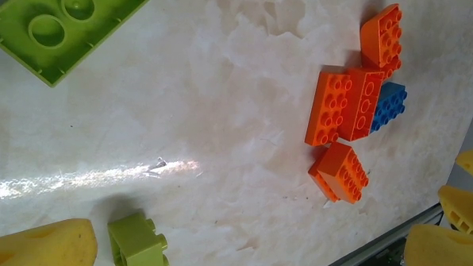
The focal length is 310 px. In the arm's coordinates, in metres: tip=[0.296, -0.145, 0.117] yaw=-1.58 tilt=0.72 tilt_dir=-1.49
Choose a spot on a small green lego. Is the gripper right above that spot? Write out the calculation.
Small green lego: pixel (141, 264)
Spot straight below the gripper: (122, 129)
Gap right in the image: about -0.010 m, ignoring height (the point only appears right of the landing spot because of the viewpoint)
Gap up in the image: about -0.065 m
Image right, in the arm's axes = (cos(yaw), sin(yaw)) = (cos(-1.58), sin(-1.58)) = (-0.009, -1.000)
Image up, in the arm's axes = (-sin(yaw), cos(yaw)) = (1.000, -0.009)
Move = gap right * image right + gap up * image up = -0.010 * (-0.009, -1.000) + (-0.065) * (1.000, -0.009) = (-0.065, 0.011) m
Target = tip + move = (0.296, -0.145) + (-0.065, 0.011) = (0.231, -0.134) m
Distance to move = sqrt((-0.065)^2 + 0.011^2) = 0.066 m
Lined up (within 0.02 m)? 0.066 >= 0.02, so no
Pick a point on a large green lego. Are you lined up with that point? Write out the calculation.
Large green lego: pixel (66, 13)
Spot straight below the gripper: (122, 129)
Gap right in the image: about -0.019 m
Gap up in the image: about 0.060 m
Image right, in the arm's axes = (cos(yaw), sin(yaw)) = (cos(-1.58), sin(-1.58)) = (-0.009, -1.000)
Image up, in the arm's axes = (-sin(yaw), cos(yaw)) = (1.000, -0.009)
Move = gap right * image right + gap up * image up = -0.019 * (-0.009, -1.000) + 0.060 * (1.000, -0.009) = (0.060, 0.018) m
Target = tip + move = (0.296, -0.145) + (0.060, 0.018) = (0.356, -0.127) m
Distance to move = sqrt(0.060^2 + 0.018^2) = 0.063 m
Lined up (within 0.02 m)? 0.063 >= 0.02, so no
